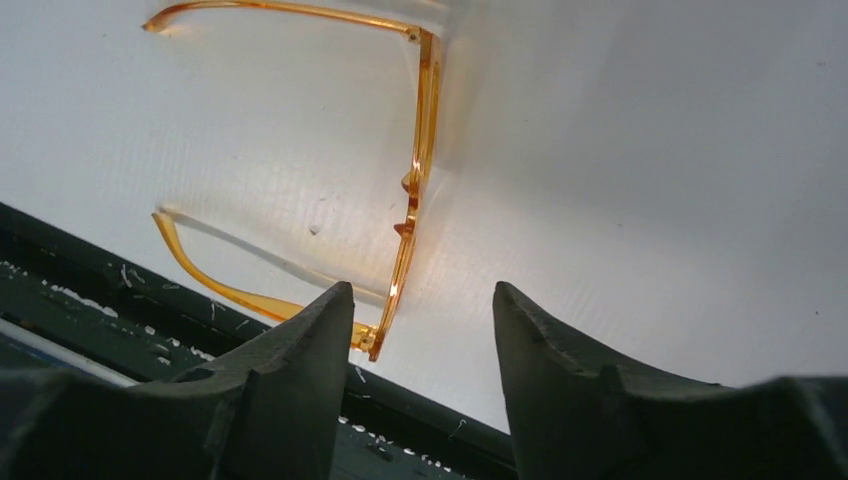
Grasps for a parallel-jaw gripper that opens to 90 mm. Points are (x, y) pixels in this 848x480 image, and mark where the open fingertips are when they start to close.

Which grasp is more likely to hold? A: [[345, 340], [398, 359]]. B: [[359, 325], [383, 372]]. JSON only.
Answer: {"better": "A", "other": "slips"}

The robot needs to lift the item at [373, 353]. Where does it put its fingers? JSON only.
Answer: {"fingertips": [[350, 338], [394, 353]]}

